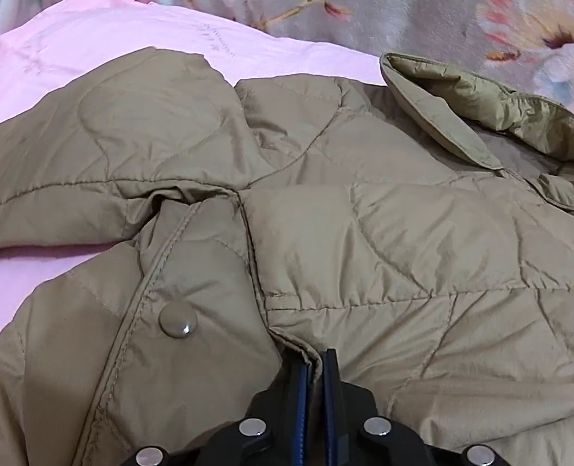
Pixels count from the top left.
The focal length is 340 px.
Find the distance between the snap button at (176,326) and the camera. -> The depth is 11.4 centimeters.
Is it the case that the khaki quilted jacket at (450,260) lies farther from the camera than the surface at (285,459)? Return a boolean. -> True
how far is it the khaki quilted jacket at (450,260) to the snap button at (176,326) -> approx 12.3 centimeters
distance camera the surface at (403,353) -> 11.6 centimeters or so.
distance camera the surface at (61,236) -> 13.8 centimeters, roughly.
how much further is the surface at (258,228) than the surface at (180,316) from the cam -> Close to 2.9 centimeters.
